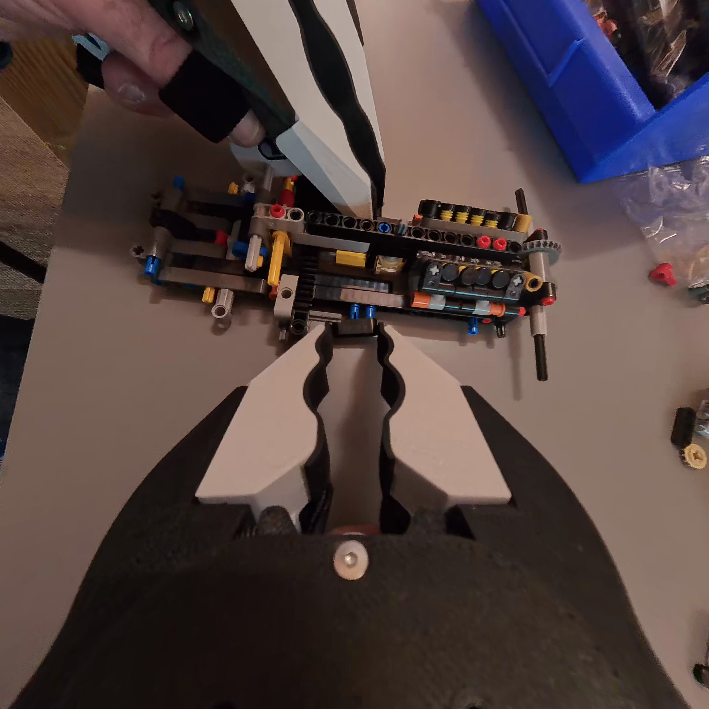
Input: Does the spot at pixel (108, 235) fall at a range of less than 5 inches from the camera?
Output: No.
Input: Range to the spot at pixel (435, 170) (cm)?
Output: 19.3 centimetres.
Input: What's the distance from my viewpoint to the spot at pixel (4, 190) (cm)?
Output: 92.6 centimetres.
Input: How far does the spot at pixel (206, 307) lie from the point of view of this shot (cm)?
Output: 15.3 centimetres.
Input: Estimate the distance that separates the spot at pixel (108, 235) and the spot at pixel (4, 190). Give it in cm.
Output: 131.0 centimetres.
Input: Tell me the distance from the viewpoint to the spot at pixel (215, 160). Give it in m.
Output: 0.174 metres.
